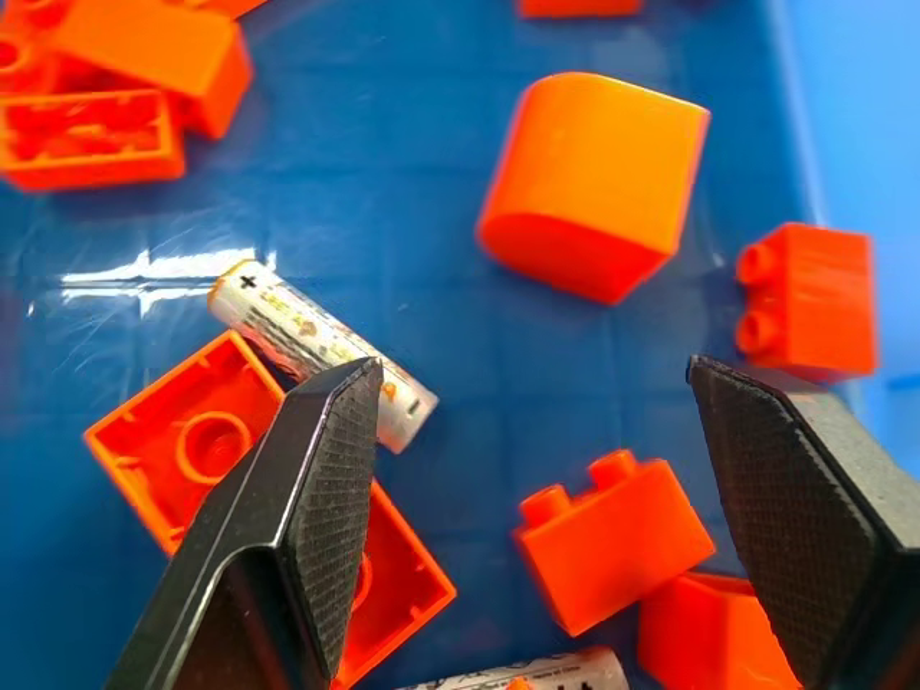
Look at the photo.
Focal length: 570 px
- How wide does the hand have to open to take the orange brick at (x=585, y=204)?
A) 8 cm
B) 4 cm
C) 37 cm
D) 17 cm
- B) 4 cm
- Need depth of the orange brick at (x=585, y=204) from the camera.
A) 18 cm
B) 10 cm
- B) 10 cm
